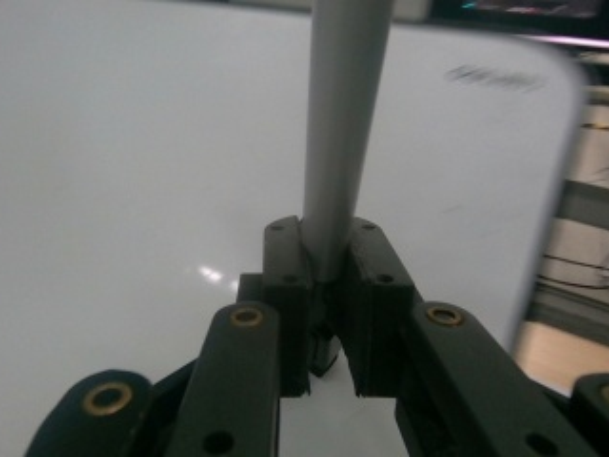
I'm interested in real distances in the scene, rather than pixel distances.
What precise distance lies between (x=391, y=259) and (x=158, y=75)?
16.4 cm

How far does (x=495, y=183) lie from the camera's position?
0.137m

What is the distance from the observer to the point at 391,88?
0.163 metres

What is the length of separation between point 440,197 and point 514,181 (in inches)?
0.91

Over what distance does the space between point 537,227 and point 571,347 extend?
0.306 meters

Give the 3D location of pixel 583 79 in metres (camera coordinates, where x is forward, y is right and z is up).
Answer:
(0.145, 0.094, 0.051)

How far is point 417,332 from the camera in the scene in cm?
7.0

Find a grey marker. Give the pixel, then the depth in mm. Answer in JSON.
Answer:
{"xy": [341, 124], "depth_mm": 70}

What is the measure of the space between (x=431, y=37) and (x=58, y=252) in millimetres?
175

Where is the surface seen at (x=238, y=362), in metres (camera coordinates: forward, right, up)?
(0.060, -0.010, -0.020)

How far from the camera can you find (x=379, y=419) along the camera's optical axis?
4.43 inches

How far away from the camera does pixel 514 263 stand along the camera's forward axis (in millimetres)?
126

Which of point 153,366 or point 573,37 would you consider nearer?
point 153,366

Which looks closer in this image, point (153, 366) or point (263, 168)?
point (153, 366)

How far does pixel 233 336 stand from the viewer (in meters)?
0.066

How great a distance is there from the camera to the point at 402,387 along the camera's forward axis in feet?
0.259

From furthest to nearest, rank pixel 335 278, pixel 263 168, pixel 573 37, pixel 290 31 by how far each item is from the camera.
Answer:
pixel 573 37
pixel 290 31
pixel 263 168
pixel 335 278

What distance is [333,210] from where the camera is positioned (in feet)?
0.273
